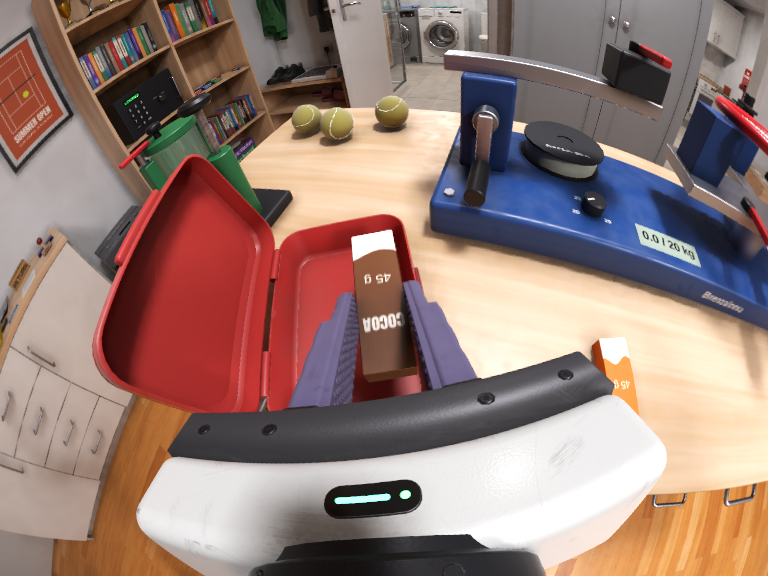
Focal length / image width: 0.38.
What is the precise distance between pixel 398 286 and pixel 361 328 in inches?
1.60

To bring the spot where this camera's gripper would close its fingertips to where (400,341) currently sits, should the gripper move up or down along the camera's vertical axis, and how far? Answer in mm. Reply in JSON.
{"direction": "down", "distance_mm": 24}

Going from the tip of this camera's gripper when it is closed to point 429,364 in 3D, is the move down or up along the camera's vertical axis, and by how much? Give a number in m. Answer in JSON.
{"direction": "down", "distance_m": 0.018}

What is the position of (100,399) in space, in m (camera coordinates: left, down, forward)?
(1.285, 0.505, 0.805)

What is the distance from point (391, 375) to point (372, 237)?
4.51 inches

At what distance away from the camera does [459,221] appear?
12.18 inches

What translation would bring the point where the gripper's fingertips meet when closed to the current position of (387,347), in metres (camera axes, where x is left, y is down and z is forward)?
(-0.005, 0.028, -0.024)

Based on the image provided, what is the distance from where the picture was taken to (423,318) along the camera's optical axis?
0.142 metres

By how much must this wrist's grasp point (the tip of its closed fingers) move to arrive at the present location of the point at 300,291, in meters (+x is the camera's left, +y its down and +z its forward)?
(0.091, -0.006, 0.108)

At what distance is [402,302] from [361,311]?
2.9 centimetres

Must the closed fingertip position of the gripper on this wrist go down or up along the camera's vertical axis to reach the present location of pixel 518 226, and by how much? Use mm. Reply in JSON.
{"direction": "up", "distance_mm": 75}

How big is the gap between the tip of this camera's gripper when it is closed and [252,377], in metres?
0.127

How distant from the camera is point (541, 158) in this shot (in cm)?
31.3

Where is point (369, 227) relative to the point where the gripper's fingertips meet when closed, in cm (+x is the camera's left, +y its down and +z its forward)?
(1.4, -7.8, 11.4)

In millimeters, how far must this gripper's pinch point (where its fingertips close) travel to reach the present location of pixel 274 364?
113

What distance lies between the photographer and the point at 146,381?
14.1cm

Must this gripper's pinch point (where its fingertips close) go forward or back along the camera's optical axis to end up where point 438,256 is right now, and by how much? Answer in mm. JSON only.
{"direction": "forward", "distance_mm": 116}

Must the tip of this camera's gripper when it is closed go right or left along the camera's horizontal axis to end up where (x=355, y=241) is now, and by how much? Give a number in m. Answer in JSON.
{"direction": "left", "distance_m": 0.021}

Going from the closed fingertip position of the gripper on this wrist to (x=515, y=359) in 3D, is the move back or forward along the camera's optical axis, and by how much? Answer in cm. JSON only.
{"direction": "forward", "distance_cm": 3.9}

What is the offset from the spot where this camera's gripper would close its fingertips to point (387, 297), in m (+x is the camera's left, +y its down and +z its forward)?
(-0.005, -0.004, -0.003)
